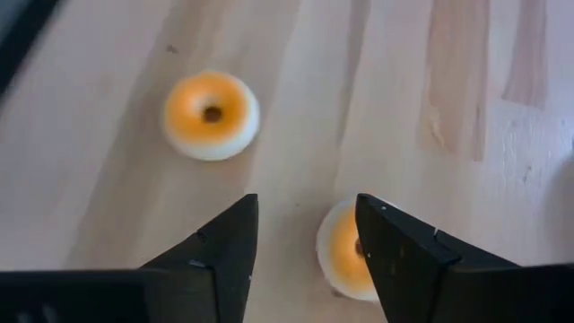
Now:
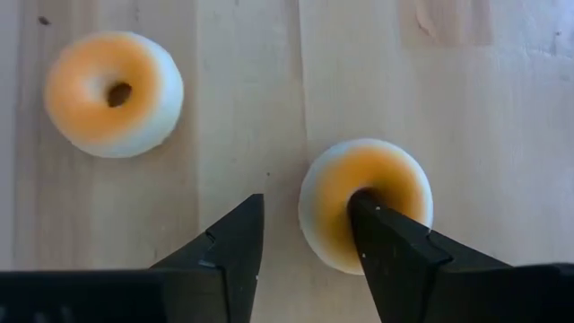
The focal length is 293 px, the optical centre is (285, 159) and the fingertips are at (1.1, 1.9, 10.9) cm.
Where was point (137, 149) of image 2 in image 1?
[213, 157]
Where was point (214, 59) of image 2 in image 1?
[283, 111]
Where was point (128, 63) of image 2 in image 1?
[230, 96]
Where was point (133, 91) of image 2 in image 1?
[223, 116]
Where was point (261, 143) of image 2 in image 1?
[299, 181]
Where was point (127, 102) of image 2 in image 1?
[219, 122]
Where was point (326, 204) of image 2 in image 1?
[341, 240]
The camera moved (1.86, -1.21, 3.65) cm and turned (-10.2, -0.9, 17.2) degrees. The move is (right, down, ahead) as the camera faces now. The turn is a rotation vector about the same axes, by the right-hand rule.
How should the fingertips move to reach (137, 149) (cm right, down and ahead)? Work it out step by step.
In image 1: (213, 157)
Lens distortion: small
Without the rotation = (213, 157) rotated by (10.2, 0.9, -17.2) degrees = (212, 126)
Shift in x = 212 − 137 = 75 px
Pixels from centre = 212 − 285 = -73 px
Depth = (focal length × move right − pixels from centre × move ahead) / shift = (293 × 1.86 − (-73) × 3.65) / 75 = (544.98 − (-266.45)) / 75 = 811.43 / 75 = 10.8 cm
Right of the camera = (x − centre x) × depth / focal length = (137 − 285) × 10.8 / 293 = -5.5 cm
Down from the camera = (y − centre y) × depth / focal length = (149 − 159) × 10.8 / 293 = -0.4 cm
From the fingertips = (right, down, depth) − fingertips = (-5.5, -0.4, 10.8) − (1.1, 1.9, 10.9) = (-6.6, -2.3, -0.1) cm
Between the fingers? no
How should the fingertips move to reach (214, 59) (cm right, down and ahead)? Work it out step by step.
In image 1: (283, 111)
Lens distortion: small
Without the rotation = (283, 111) rotated by (10.2, 0.9, -17.2) degrees = (265, 58)
Shift in x = 265 − 214 = 51 px
Pixels from centre = 265 − 285 = -20 px
Depth = (focal length × move right − pixels from centre × move ahead) / shift = (293 × 1.86 − (-20) × 3.65) / 51 = (544.98 − (-73)) / 51 = 617.98 / 51 = 12.1 cm
Right of the camera = (x − centre x) × depth / focal length = (214 − 285) × 12.1 / 293 = -2.9 cm
Down from the camera = (y − centre y) × depth / focal length = (59 − 159) × 12.1 / 293 = -4.1 cm
From the fingertips = (right, down, depth) − fingertips = (-2.9, -4.1, 12.1) − (1.1, 1.9, 10.9) = (-4.0, -6.0, 1.2) cm
Between the fingers? no
